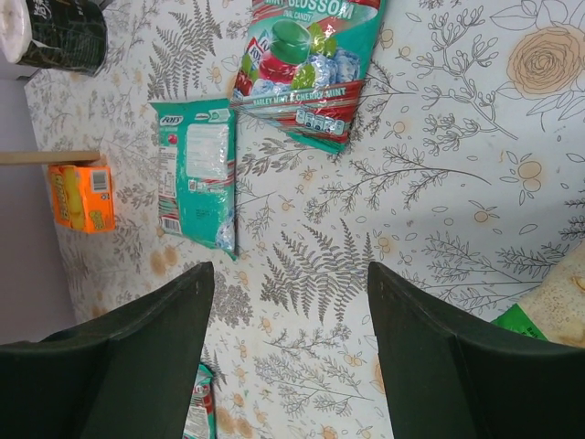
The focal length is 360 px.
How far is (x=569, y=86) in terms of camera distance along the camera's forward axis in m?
0.21

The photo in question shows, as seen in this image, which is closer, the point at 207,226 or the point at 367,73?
the point at 367,73

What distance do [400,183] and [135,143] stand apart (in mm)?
390

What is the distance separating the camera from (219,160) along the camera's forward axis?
379 mm

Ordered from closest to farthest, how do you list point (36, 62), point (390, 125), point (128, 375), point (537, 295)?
point (128, 375) < point (537, 295) < point (390, 125) < point (36, 62)

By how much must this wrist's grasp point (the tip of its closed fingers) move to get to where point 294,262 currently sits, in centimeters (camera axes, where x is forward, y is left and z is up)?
(21.7, -0.3, -2.0)

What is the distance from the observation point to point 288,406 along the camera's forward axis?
0.41 m

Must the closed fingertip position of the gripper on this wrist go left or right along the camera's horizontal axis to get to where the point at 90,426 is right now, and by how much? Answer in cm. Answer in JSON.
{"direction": "left", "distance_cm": 3.5}

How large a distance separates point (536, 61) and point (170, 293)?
0.817 feet

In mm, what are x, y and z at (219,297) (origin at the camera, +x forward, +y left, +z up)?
(452, 92, -93)

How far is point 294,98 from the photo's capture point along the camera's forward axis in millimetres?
295

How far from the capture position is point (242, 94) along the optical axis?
0.33m

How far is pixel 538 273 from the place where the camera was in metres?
0.24

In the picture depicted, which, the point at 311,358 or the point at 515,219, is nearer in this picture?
the point at 515,219

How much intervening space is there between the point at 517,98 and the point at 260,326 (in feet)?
1.07

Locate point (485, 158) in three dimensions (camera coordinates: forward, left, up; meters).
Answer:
(0.245, -0.132, 0.044)

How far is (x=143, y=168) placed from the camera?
50.5 cm

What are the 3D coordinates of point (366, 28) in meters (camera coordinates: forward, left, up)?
(0.261, -0.054, 0.143)

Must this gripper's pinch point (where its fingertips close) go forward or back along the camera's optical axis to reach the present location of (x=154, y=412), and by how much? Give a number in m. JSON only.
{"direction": "back", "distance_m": 0.062}

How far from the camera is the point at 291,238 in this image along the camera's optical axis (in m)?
0.36

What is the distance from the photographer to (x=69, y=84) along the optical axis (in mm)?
602

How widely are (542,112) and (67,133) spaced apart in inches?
27.78

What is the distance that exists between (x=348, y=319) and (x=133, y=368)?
0.28 metres

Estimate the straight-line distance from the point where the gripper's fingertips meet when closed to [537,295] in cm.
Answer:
13.0

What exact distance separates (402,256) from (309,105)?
144mm

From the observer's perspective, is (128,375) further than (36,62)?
No

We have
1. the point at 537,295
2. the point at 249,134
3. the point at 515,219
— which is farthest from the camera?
the point at 249,134
